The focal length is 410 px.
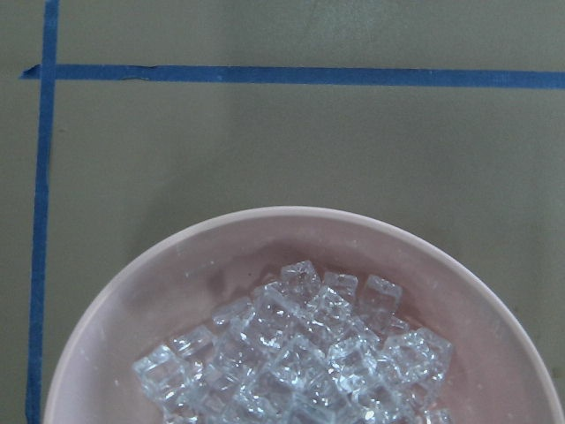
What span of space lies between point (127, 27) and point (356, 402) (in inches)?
10.09

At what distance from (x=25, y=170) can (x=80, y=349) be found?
0.15 meters

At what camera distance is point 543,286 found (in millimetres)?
242

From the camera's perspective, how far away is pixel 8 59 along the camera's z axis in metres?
0.27

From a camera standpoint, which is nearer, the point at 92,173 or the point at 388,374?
the point at 388,374

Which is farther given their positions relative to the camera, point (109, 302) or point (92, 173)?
point (92, 173)

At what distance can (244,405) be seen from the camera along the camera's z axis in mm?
195

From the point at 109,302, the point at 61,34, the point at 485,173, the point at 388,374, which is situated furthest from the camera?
the point at 61,34

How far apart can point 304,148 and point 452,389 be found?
0.15 m

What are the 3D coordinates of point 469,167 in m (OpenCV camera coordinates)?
(0.111, -0.026, 0.245)

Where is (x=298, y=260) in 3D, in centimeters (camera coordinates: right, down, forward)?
(0.8, 2.8, 22.7)

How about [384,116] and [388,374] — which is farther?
[384,116]

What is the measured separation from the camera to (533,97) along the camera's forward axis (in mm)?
242

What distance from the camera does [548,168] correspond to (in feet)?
0.79

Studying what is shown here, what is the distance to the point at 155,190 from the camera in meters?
0.26

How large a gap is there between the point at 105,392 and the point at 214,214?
11.3cm

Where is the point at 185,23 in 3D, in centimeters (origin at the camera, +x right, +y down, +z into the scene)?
(-6.2, -11.8, 25.8)

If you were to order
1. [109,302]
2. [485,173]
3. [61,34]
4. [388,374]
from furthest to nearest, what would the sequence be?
[61,34] → [485,173] → [388,374] → [109,302]

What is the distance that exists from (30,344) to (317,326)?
194mm

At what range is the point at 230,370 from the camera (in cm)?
20.6

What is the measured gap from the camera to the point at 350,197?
0.820 ft

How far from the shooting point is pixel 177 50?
258mm

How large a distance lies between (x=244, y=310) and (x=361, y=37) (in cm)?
17.6
